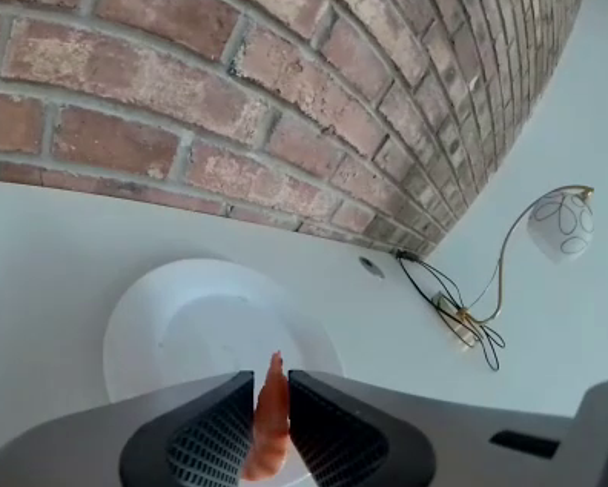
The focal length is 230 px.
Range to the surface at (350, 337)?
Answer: 23.1 centimetres
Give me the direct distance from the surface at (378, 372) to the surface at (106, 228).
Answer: 28.2 centimetres
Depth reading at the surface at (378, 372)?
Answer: 21.1 centimetres
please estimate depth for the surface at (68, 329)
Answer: 8.1 centimetres
